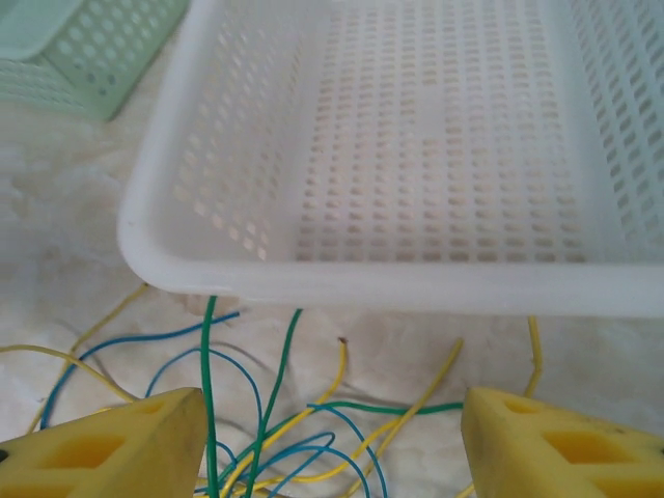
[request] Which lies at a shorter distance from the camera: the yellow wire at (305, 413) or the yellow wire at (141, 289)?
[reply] the yellow wire at (305, 413)
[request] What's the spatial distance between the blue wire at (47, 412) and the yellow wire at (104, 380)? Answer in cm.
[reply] 4.1 centimeters
